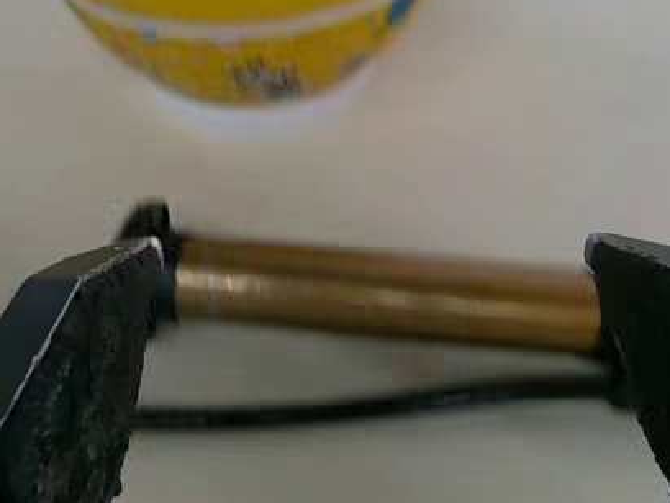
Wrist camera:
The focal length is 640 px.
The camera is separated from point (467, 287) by 7 inches.
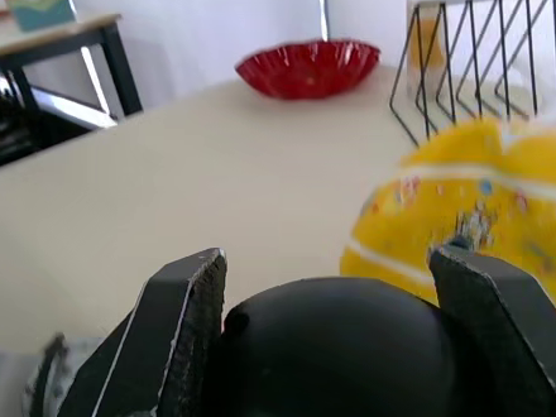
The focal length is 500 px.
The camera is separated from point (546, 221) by 8 inches.
